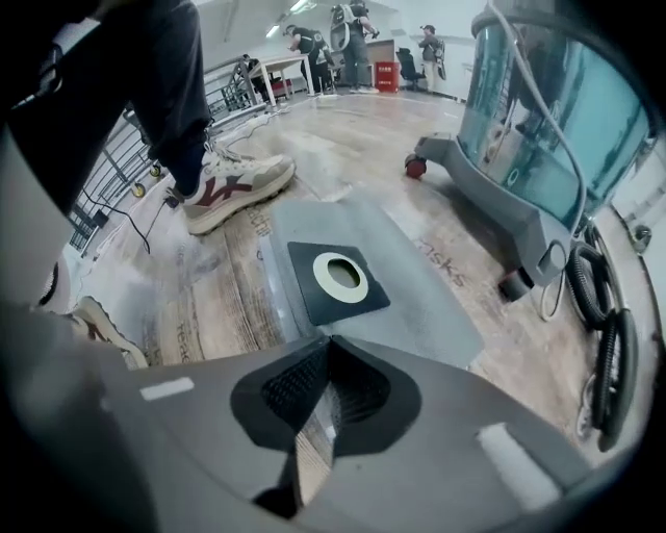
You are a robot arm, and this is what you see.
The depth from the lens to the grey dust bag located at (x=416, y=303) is 165 mm.
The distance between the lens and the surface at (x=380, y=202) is 285 mm.
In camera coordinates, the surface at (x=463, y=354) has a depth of 136 mm.
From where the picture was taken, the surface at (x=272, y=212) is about 287 mm away.
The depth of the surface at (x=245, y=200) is 301 mm.
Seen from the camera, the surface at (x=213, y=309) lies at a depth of 207 mm.
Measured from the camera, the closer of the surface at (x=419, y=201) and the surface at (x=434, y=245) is the surface at (x=434, y=245).
